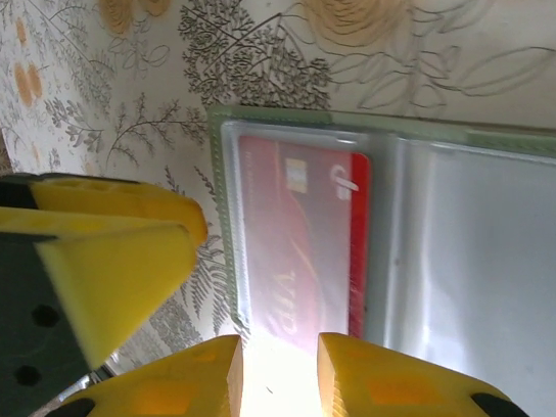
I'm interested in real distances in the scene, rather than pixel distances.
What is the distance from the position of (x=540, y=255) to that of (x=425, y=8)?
0.065 m

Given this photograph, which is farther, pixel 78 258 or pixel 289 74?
pixel 289 74

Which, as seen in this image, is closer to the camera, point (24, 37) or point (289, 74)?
point (289, 74)

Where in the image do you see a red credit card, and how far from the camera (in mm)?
(304, 232), 134 mm

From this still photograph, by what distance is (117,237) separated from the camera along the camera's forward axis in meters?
0.102

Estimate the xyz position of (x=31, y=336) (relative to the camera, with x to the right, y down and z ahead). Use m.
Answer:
(-0.060, 0.031, 0.096)

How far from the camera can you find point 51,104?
0.317 m

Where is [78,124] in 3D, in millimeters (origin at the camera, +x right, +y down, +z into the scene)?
(-146, -62, 288)

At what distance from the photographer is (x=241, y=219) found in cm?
15.9

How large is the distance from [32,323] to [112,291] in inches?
0.76

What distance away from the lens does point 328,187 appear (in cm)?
12.1

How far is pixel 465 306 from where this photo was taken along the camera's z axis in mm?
108

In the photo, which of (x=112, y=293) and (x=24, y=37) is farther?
(x=24, y=37)

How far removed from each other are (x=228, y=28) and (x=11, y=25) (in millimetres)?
291

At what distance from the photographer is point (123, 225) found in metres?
0.108

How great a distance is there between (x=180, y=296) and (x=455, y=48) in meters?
0.209

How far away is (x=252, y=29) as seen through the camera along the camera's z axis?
141 mm

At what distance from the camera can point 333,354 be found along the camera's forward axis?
0.079 m
